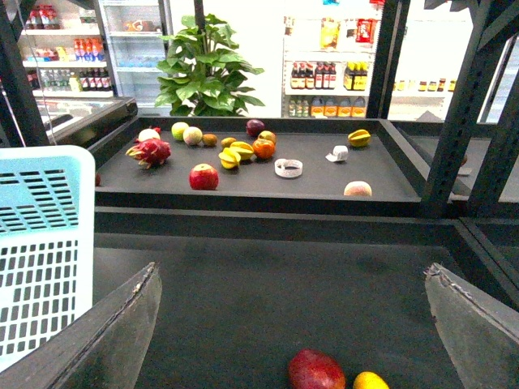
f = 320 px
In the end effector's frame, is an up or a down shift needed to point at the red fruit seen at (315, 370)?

Down.

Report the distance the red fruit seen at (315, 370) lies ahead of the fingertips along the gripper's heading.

20.8cm.

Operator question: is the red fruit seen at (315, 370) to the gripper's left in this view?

No.

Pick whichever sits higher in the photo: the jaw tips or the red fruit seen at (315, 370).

The jaw tips.

